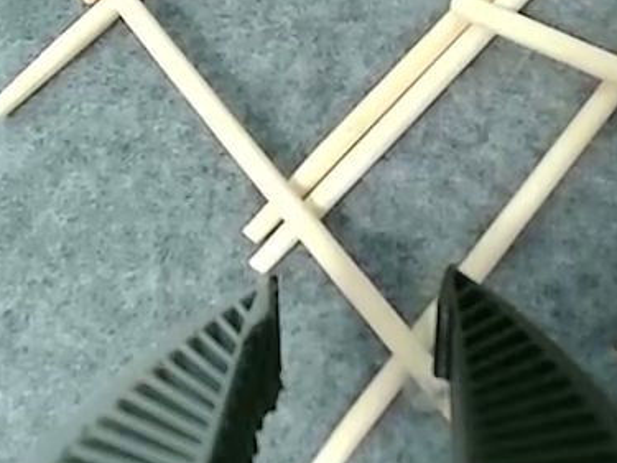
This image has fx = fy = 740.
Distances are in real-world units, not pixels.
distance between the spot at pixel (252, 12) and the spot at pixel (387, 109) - 4.2 cm
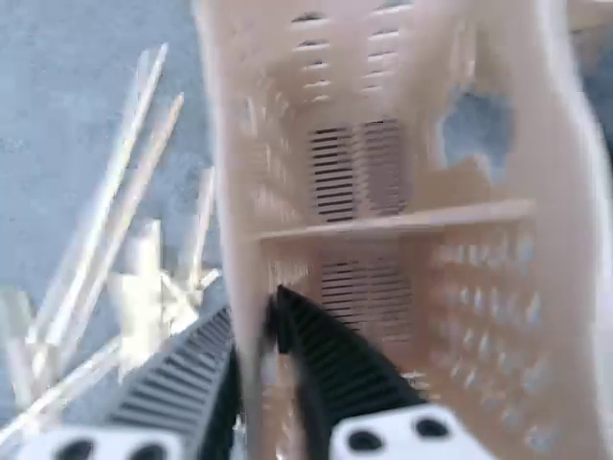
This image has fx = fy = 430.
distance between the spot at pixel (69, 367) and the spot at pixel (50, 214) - 10.8 cm
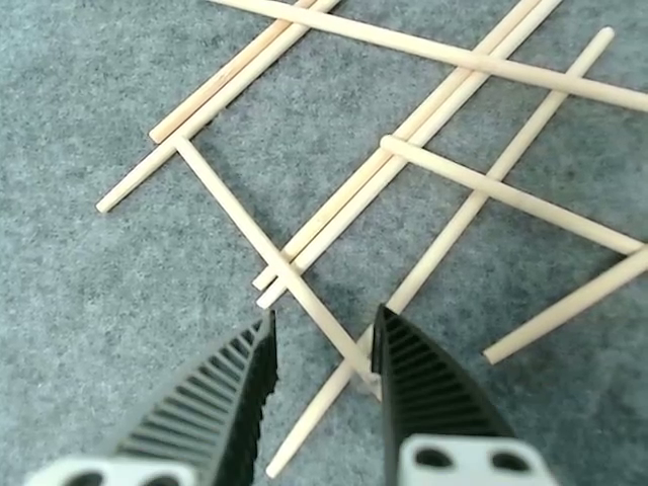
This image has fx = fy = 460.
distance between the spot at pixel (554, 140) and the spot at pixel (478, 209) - 3.7 cm
